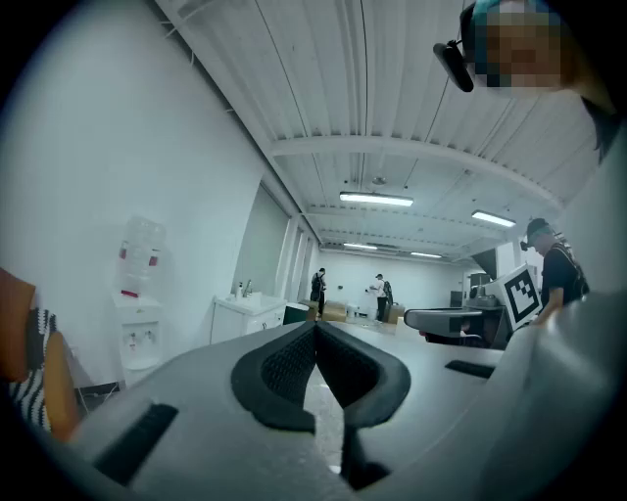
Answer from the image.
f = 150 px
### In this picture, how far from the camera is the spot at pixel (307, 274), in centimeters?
485 cm

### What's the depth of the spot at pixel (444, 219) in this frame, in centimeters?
275 cm

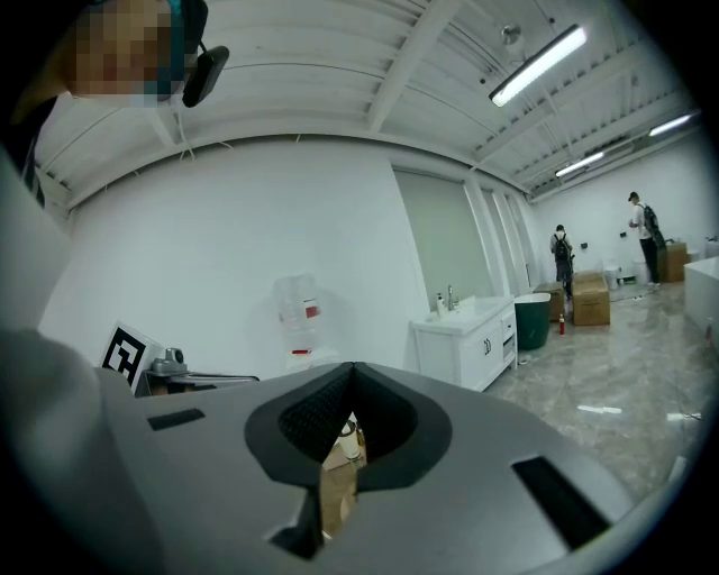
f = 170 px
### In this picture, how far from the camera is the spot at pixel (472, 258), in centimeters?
206 cm

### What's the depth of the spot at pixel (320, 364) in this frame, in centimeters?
87 cm

